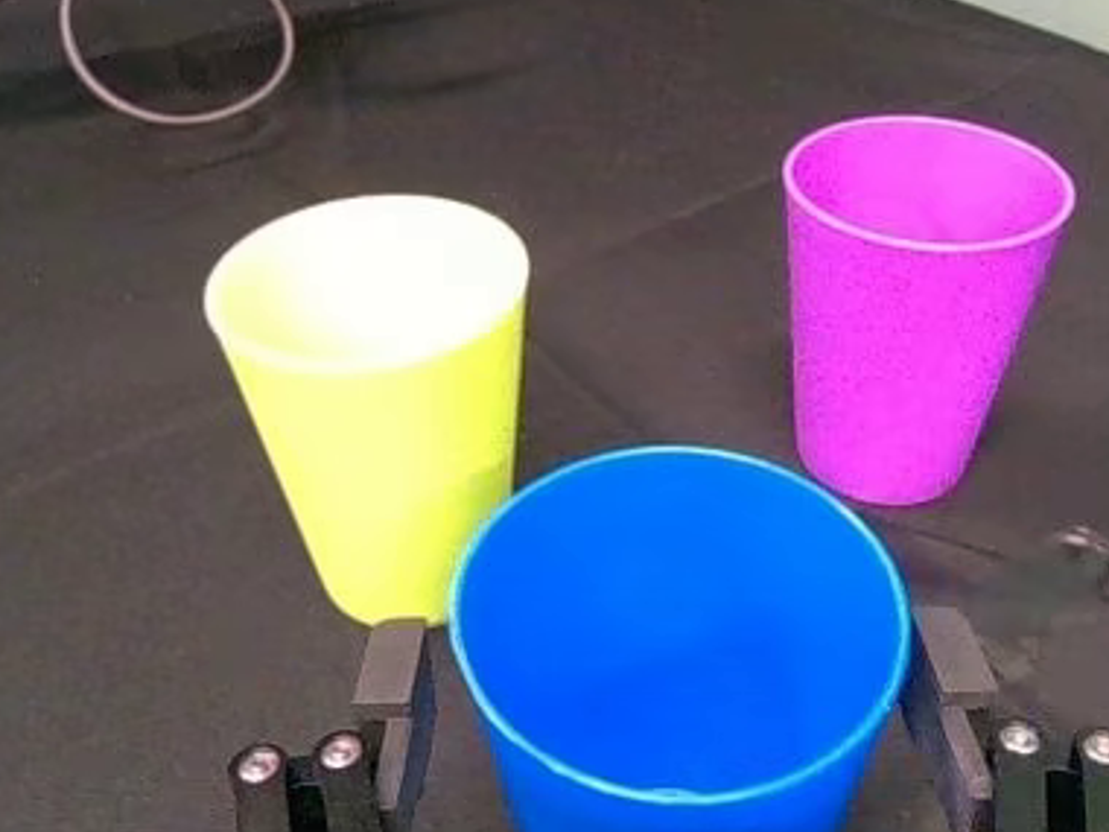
Question: The blue cup at 678,623 is how far from the camera in mm?
Answer: 205

Question: How wide does the yellow-green cup at 366,316 measure in mm?
Answer: 52

Question: Actual length of the yellow-green cup at 366,316, please. Measure in mm.
Answer: 94

Question: Work out how far the yellow-green cup at 366,316 is from the camera's viewpoint. Measure in mm.
Answer: 256

Question: How far away does the purple cup at 891,325 sit from the point where this was shot in mm?
Answer: 253

